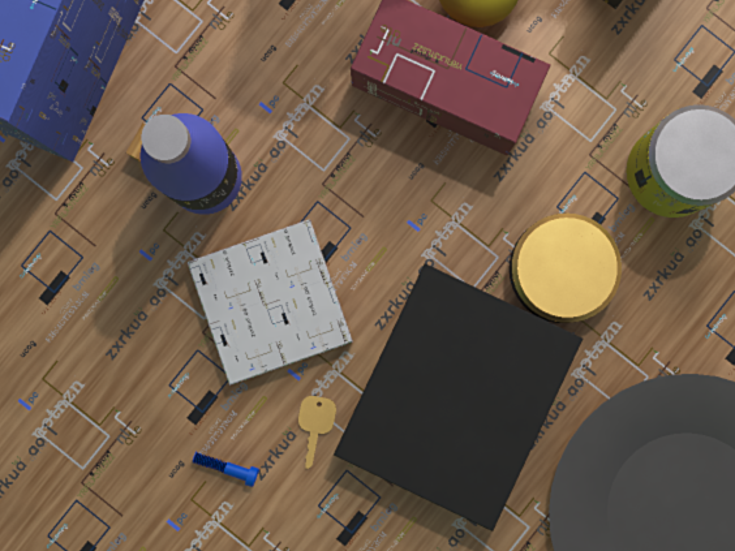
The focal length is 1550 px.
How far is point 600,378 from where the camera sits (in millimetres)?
1221

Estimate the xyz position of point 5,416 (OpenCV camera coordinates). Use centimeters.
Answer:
(-28.6, 11.1, 122.3)

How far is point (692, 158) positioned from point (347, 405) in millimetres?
331

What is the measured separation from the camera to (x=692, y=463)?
121.4 centimetres

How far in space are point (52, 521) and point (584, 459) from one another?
1.378 feet

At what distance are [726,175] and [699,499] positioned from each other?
266 millimetres

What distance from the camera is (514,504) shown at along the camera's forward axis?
1.217 m

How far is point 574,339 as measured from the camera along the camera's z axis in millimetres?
1183

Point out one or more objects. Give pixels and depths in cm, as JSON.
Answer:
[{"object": "box", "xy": [458, 396], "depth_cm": 118.2}]

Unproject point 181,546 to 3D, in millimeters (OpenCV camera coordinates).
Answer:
(-146, 213, 1217)

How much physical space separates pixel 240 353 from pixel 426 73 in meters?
0.260

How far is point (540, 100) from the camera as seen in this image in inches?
48.51

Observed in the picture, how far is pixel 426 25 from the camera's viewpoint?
1157mm

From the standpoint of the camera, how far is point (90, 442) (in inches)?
48.09

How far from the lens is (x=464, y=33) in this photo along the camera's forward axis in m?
1.157
